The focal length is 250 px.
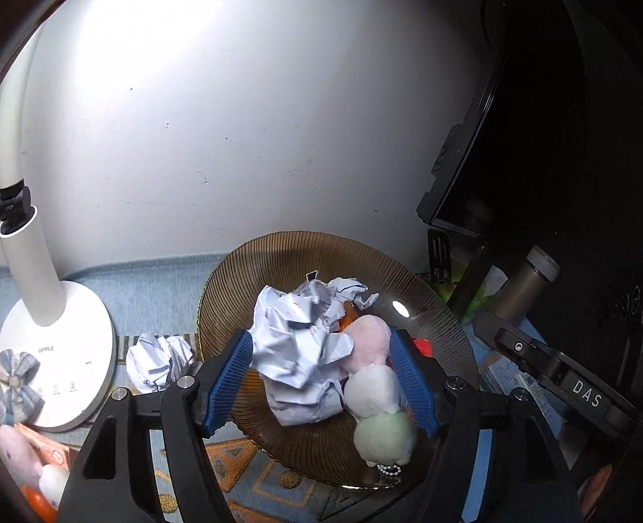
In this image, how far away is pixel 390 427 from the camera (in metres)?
0.13

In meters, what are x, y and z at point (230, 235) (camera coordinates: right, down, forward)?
(-0.096, -0.036, 0.255)

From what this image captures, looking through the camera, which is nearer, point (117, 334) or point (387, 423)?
point (387, 423)

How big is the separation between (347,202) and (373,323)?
170 millimetres

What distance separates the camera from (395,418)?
0.13 meters

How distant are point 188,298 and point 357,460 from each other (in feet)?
0.73

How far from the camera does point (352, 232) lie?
32.9 centimetres

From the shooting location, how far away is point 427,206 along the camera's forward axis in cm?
21.0

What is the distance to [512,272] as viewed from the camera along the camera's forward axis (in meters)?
0.34

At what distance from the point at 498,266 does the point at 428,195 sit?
0.988 ft

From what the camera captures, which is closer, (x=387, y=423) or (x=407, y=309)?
(x=387, y=423)

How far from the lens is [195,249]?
0.805 feet

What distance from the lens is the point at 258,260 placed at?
0.810 ft

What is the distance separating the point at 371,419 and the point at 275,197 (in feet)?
0.72

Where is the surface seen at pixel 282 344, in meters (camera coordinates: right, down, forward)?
(-0.022, 0.046, 0.141)

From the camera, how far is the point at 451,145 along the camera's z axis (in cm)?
18.4

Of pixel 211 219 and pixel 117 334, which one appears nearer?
pixel 117 334

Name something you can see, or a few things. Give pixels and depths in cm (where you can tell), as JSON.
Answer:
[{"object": "paper ball", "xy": [297, 337]}, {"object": "plush", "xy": [371, 386], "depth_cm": 14.5}, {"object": "bowl", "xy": [250, 281], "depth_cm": 23.5}]
